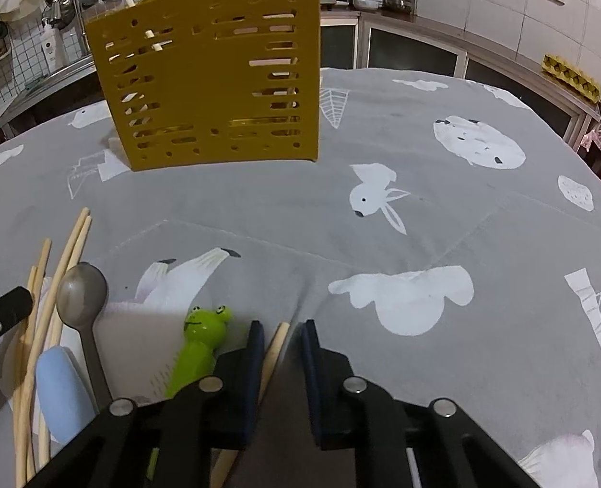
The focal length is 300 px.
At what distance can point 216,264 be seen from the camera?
15.0 centimetres

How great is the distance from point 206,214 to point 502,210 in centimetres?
20.7

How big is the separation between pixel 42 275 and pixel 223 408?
0.17m

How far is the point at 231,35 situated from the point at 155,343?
17.6cm

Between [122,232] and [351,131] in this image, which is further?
[351,131]

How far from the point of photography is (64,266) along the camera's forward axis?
14.4 cm

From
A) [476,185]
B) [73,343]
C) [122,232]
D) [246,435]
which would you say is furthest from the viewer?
[476,185]

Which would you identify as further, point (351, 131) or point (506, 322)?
point (351, 131)

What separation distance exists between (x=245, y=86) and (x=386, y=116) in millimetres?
147

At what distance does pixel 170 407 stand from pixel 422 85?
407mm

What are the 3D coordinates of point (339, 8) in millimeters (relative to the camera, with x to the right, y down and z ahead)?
(202, -1100, 1052)

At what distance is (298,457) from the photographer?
93mm

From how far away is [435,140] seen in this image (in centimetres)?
23.4

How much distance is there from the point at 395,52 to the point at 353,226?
4.345ft

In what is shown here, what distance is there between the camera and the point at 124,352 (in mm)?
116

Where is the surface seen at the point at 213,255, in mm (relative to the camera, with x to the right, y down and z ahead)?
(-47, 6, 154)

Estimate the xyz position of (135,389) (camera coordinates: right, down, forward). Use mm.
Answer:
(-73, 65, 105)

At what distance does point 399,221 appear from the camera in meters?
0.17

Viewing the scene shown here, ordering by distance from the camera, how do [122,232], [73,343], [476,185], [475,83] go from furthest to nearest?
[475,83], [476,185], [122,232], [73,343]

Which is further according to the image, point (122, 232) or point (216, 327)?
point (122, 232)

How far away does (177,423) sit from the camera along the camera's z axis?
0.06 meters

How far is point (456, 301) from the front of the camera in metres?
0.14

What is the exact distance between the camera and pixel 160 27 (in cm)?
12.9
